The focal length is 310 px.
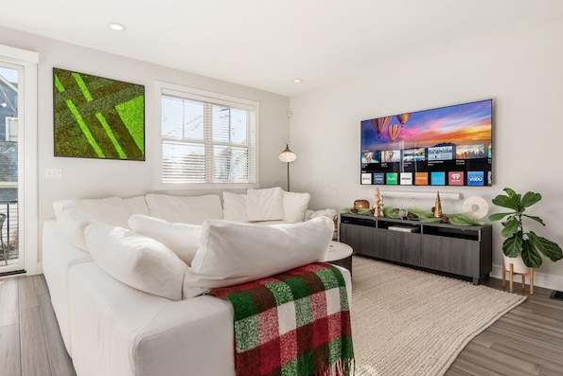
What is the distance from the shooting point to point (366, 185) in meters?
4.39

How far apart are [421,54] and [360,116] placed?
3.61ft

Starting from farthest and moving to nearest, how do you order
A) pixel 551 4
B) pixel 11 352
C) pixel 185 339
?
pixel 551 4 → pixel 11 352 → pixel 185 339

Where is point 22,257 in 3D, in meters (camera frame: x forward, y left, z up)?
(3.26, 2.74, -0.73)

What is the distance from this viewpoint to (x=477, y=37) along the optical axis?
10.7ft

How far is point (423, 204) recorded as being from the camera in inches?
151

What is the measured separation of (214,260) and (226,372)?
353 millimetres

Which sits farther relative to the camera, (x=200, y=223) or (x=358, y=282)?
(x=200, y=223)

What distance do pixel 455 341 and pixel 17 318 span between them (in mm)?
3009

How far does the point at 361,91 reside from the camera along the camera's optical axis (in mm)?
4470

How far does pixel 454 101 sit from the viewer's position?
355 centimetres

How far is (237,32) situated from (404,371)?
318 centimetres

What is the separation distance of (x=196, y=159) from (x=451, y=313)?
3587 mm

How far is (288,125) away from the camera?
18.4 feet

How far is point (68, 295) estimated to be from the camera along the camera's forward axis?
1.60 meters

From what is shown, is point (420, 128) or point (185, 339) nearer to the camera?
point (185, 339)

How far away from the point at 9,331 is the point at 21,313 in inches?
12.0

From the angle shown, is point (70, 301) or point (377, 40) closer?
point (70, 301)

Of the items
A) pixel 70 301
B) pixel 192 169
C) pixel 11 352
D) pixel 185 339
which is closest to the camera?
pixel 185 339

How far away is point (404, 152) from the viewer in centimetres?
393

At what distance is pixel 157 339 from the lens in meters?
0.83

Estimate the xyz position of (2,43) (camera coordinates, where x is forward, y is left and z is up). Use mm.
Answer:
(3068, 2783, 1443)

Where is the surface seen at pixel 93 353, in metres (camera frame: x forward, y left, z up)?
(1.14, 0.69, -0.61)
